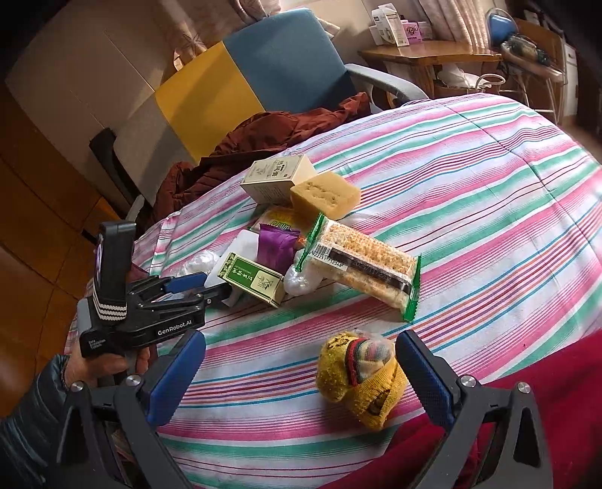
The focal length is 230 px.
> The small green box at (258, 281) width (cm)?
Approximately 3.1 cm.
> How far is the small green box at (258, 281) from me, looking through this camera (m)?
The depth is 0.235 m.
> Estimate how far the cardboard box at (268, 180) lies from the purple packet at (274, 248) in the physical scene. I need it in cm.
~11.1 cm
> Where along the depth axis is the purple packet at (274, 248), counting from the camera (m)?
The camera is 0.246 m from the purple packet at (274, 248).
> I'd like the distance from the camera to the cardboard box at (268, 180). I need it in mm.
The depth is 299 mm.
